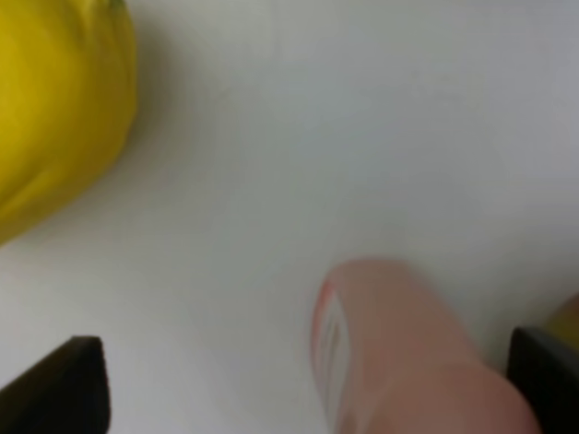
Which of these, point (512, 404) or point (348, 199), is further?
point (348, 199)

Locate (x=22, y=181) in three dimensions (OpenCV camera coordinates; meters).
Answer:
(-0.055, -0.007, 0.115)

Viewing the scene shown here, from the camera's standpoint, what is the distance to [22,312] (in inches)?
6.69

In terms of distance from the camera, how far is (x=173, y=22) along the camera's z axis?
160mm

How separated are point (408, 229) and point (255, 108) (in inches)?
2.41

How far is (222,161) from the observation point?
0.168 m

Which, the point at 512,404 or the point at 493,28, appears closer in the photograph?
the point at 512,404

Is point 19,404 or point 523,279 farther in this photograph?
point 523,279

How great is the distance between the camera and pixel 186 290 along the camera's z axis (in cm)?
17.3

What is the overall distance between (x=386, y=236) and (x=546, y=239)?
5.3cm

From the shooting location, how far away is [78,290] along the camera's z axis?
0.170 metres

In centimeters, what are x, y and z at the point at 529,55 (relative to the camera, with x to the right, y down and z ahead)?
(7.4, -4.9, 17.2)

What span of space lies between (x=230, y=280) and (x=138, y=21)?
0.263ft

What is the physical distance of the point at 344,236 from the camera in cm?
17.5

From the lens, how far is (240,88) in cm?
16.4

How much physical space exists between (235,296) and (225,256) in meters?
0.013

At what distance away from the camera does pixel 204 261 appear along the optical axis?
172mm
